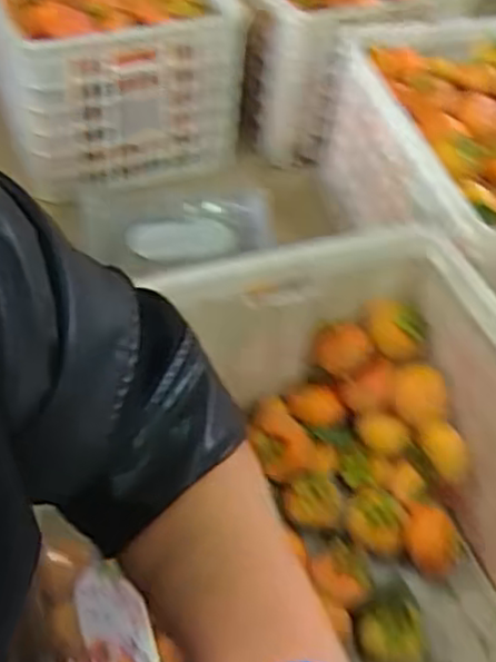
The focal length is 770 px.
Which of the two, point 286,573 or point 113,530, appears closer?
point 286,573

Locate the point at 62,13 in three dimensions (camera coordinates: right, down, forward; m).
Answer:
(-0.256, -0.438, 1.039)

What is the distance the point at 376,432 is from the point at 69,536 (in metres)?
0.34

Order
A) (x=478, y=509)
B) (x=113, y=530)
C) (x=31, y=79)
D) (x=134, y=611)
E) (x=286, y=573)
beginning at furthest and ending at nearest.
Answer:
(x=31, y=79), (x=478, y=509), (x=134, y=611), (x=113, y=530), (x=286, y=573)

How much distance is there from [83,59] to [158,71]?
4.50 inches

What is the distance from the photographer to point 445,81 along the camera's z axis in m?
1.06

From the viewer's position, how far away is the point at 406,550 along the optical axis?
81.6 centimetres

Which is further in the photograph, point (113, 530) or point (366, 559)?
point (366, 559)

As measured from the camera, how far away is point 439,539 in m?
0.80

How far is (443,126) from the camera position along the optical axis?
103.8 cm

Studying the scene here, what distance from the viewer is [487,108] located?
104.3 cm

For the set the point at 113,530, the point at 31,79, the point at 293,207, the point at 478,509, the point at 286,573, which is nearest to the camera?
the point at 286,573

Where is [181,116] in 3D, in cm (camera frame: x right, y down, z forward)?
(-10.0, -32.3, 114.1)

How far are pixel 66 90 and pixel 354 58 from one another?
1.329ft

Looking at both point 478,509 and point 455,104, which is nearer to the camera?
point 478,509

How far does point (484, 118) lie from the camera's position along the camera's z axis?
1.05 metres

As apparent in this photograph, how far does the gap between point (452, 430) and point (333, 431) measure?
0.459 ft

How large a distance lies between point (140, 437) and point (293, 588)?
95 mm

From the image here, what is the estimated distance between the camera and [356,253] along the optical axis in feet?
2.52

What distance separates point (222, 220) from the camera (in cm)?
109.1

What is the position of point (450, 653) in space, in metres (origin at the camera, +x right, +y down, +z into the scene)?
(0.201, 0.319, 0.784)

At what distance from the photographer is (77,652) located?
71.1cm

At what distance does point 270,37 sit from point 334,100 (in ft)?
0.44
